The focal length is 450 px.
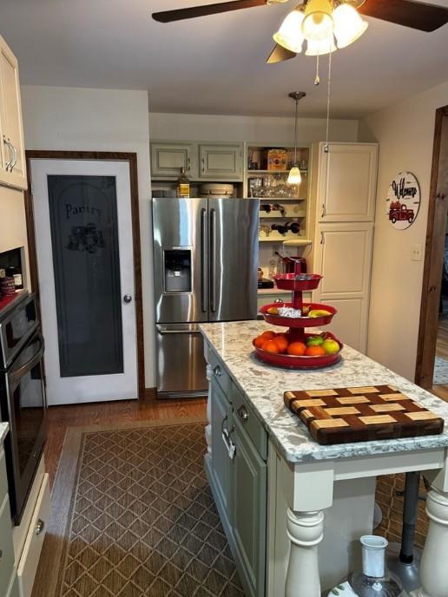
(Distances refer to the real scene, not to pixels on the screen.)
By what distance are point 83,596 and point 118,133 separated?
10.1 feet

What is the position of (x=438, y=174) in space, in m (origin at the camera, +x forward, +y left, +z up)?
(3.50, -1.66, 0.95)

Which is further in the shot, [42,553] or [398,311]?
[398,311]

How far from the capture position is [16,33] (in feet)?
7.79

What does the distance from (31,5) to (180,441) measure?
2671mm

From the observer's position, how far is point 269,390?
5.15 feet

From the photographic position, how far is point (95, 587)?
1.89 meters

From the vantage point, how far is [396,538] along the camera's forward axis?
2.16m

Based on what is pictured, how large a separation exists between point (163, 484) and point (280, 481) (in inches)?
57.0

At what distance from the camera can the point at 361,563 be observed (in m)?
1.60

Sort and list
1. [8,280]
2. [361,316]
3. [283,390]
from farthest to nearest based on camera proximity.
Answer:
[361,316]
[8,280]
[283,390]

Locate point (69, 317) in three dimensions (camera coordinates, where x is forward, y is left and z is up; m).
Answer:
(3.70, 1.29, -0.16)

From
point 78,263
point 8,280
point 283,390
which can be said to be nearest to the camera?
point 283,390

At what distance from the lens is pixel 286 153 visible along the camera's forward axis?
4500 millimetres

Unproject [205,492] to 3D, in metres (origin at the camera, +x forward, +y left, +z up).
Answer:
(2.56, 0.11, -1.12)

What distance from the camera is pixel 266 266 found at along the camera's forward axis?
468 cm

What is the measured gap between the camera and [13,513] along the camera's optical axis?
1619mm

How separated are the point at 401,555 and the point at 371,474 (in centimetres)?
93

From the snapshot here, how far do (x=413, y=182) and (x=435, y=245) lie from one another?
58 cm

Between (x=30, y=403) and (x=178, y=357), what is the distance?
199cm

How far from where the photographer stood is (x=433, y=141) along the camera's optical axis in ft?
11.5

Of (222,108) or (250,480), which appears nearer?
(250,480)

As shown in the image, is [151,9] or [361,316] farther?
[361,316]
